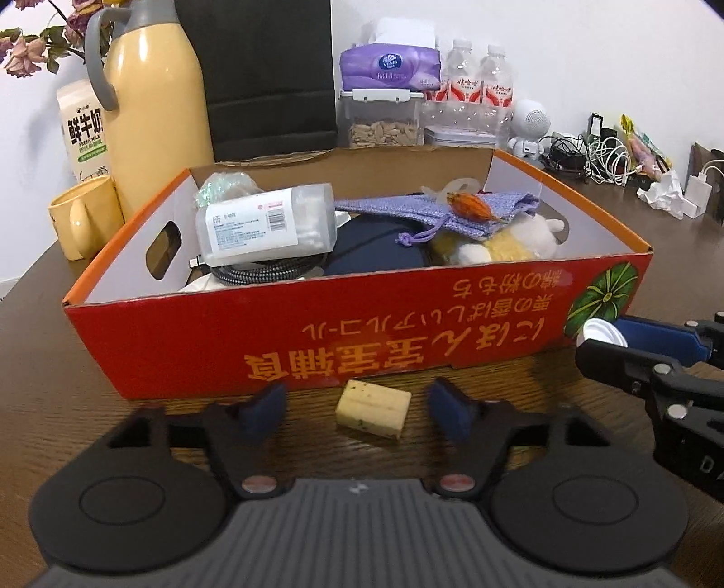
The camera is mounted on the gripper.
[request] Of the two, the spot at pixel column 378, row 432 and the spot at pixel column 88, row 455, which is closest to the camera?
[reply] When the spot at pixel column 378, row 432 and the spot at pixel column 88, row 455 are compared by distance to the camera, the closer is the spot at pixel column 88, row 455.
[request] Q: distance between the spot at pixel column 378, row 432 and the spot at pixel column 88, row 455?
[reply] As the crow flies, the spot at pixel column 378, row 432 to the spot at pixel column 88, row 455 is 4.6 inches.
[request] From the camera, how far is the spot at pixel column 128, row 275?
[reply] Looking through the camera, the spot at pixel column 128, row 275 is about 6.6 inches away.
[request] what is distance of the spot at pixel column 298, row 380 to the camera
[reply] The spot at pixel column 298, row 380 appears at a camera distance of 6.2 inches.
